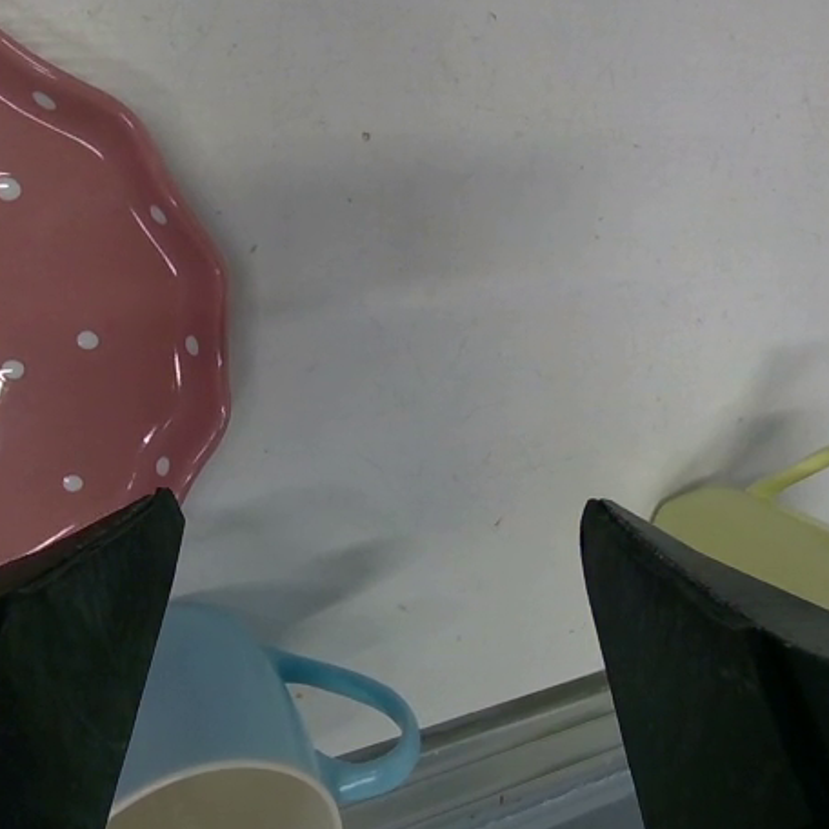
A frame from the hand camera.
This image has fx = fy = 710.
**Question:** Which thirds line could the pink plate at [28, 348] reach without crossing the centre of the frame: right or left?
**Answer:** left

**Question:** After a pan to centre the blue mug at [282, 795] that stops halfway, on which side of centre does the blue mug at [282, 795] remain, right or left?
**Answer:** left

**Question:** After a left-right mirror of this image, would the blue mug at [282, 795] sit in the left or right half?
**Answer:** right

